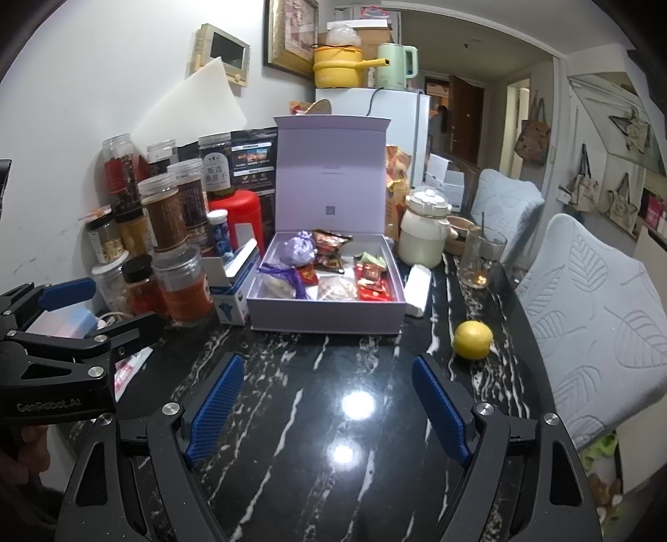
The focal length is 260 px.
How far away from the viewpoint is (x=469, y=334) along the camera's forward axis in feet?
0.979

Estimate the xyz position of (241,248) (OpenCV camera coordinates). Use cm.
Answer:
(-14.2, -5.8, 40.0)

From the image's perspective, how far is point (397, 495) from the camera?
0.180 m

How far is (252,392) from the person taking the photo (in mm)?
281

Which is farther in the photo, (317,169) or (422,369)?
(317,169)

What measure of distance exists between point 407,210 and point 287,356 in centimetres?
35.1

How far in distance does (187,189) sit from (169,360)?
0.822 ft

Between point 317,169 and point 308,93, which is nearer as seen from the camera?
point 317,169

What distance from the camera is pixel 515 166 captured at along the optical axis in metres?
2.106

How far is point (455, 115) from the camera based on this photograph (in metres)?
2.737

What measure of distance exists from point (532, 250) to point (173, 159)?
2.296 metres

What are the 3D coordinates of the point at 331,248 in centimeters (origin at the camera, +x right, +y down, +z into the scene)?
(0.5, -6.6, 46.8)

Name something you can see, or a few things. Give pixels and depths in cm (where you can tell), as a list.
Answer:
- white jug [423,234]: 45.5 cm
- purple cloth sachet [297,250]: 42.6 cm
- brown packet [332,246]: 46.8 cm
- glass [480,259]
- lemon [472,340]: 29.3 cm
- open lilac gift box [325,317]: 34.8 cm

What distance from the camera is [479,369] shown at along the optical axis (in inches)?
11.93

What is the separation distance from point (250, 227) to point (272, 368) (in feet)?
0.750

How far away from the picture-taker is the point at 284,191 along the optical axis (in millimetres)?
491

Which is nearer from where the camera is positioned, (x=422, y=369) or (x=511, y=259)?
(x=422, y=369)

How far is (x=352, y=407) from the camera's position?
26.8cm
